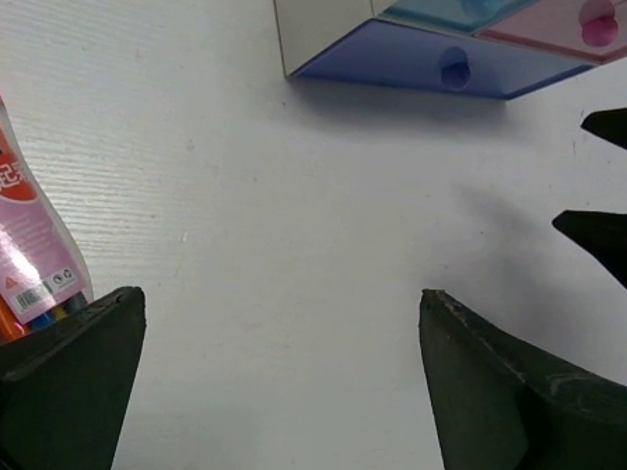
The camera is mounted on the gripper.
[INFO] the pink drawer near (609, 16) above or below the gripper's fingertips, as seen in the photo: above
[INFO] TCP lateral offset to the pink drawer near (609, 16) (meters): right: 0.180
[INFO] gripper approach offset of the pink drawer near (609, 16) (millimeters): 214
